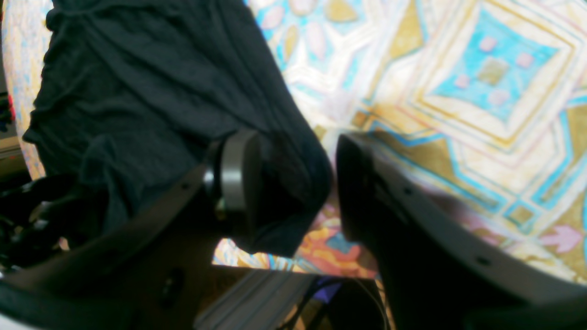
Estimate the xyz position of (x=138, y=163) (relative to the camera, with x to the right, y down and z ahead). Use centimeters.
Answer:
(-14.0, -0.2, 22.7)

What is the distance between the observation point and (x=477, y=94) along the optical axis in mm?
94

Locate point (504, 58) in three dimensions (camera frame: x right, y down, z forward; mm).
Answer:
(74, -37, 87)

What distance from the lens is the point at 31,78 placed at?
0.400 m

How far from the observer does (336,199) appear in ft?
0.447

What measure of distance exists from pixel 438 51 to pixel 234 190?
0.093 m

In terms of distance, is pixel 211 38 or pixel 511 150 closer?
pixel 511 150

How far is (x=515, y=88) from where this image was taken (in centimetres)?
8.7

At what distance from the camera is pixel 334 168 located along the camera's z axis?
0.447ft

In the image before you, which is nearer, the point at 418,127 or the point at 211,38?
the point at 418,127

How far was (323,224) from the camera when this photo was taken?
0.482 feet

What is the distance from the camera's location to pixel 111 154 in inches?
9.90

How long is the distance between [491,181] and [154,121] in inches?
8.71

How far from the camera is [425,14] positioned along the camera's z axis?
96 millimetres

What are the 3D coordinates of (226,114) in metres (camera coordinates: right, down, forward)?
(-0.042, -0.032, 0.160)

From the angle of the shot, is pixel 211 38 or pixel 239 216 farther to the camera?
pixel 211 38

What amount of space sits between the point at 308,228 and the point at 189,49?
0.147 metres

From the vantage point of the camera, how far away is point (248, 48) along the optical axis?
145mm

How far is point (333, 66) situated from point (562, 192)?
4.01 inches

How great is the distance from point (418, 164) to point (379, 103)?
1.28 inches

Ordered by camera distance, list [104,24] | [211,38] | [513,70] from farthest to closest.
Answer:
[104,24]
[211,38]
[513,70]

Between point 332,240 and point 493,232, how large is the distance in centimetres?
7.7

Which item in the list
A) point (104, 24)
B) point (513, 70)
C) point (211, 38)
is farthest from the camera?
point (104, 24)
